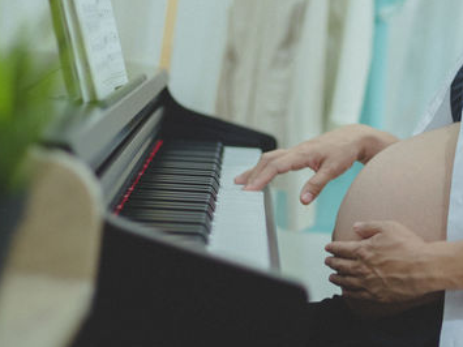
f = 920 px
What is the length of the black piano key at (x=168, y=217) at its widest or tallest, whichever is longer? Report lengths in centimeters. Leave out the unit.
9.2

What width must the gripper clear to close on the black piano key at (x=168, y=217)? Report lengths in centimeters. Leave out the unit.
1.2

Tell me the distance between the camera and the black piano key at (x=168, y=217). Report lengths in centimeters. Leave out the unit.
93.1

